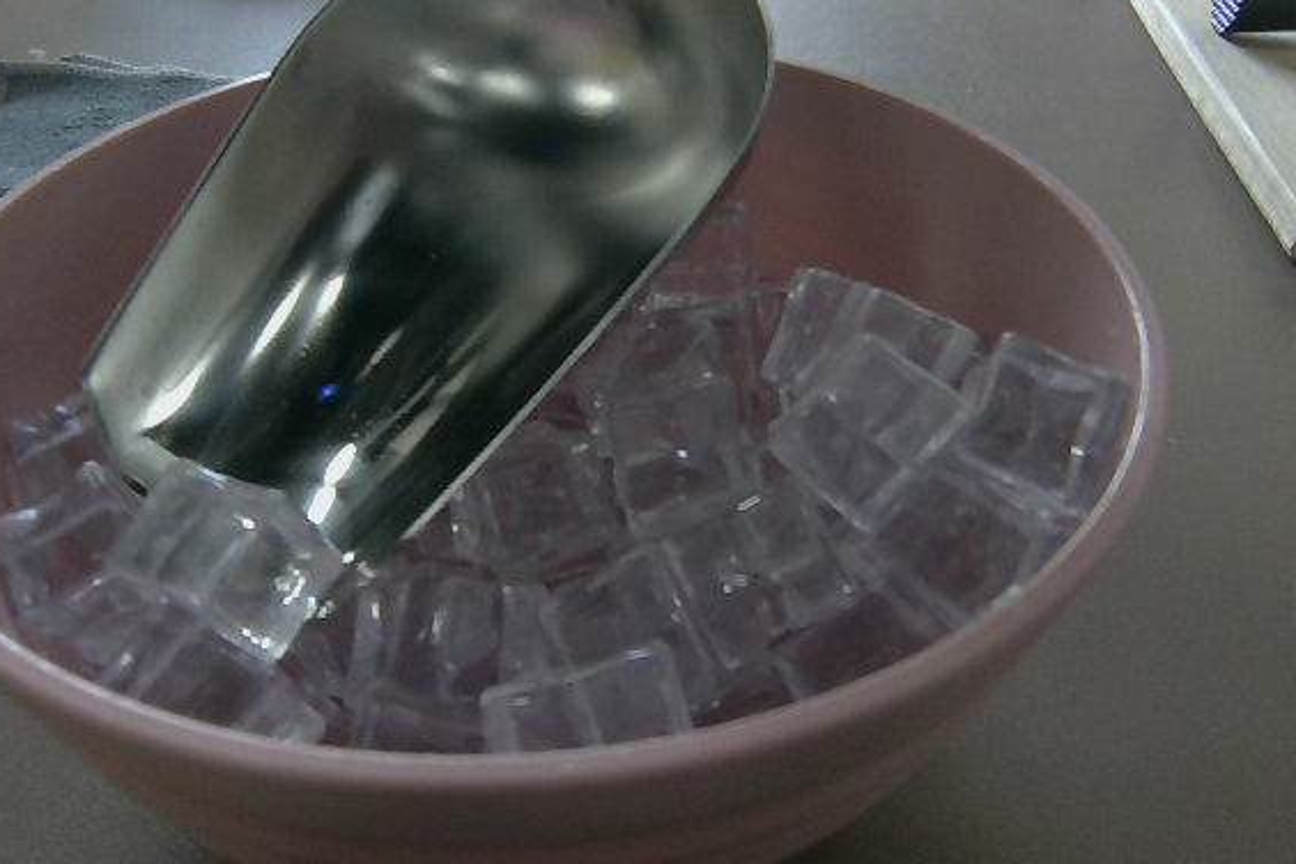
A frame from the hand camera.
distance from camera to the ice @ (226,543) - 17 cm
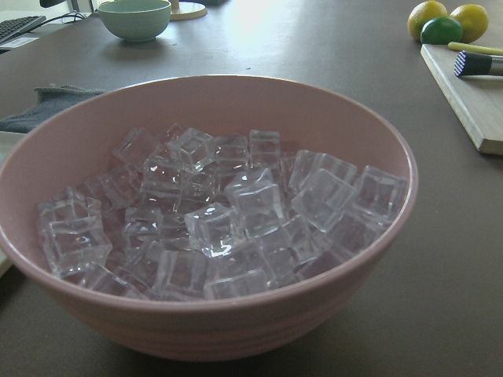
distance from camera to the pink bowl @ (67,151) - 22 cm
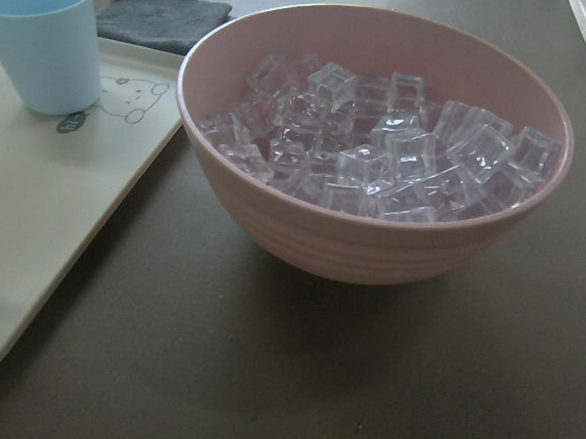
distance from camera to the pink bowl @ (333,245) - 18 cm
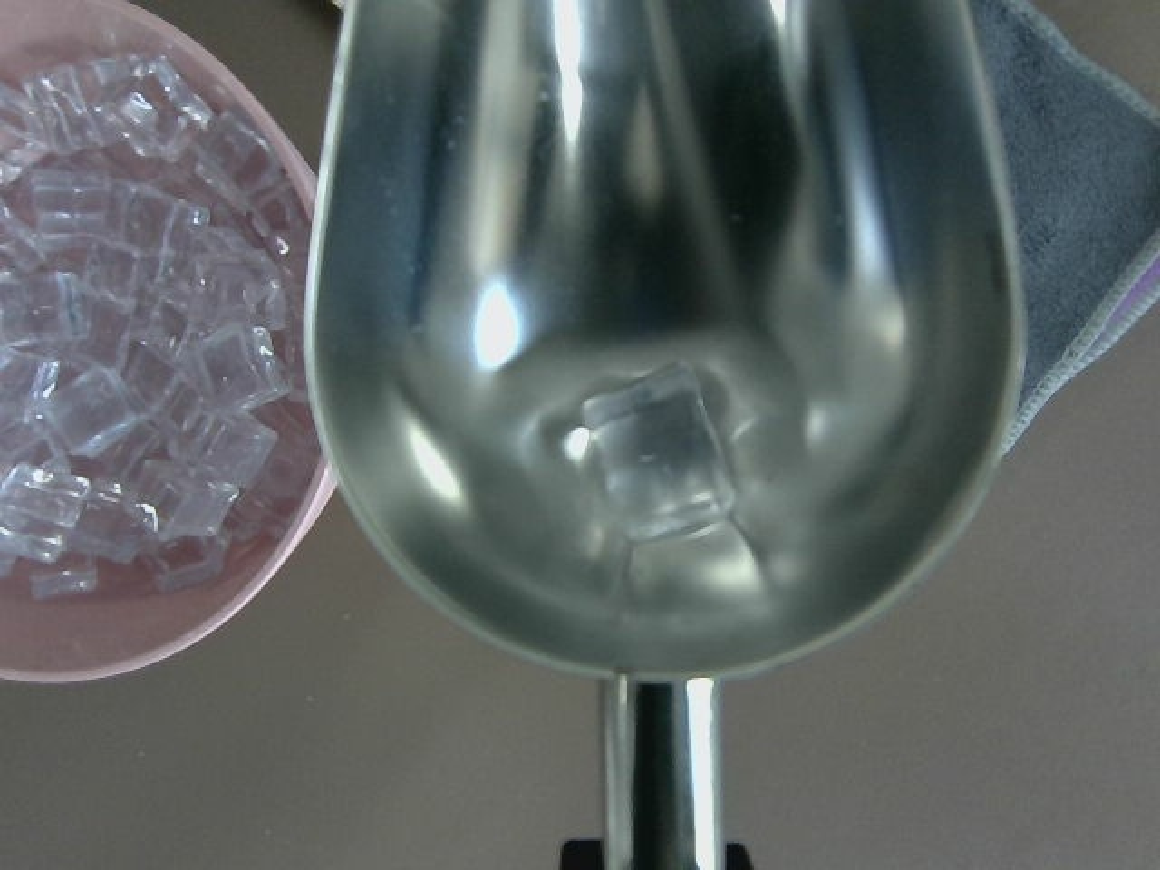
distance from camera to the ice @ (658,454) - 14 cm
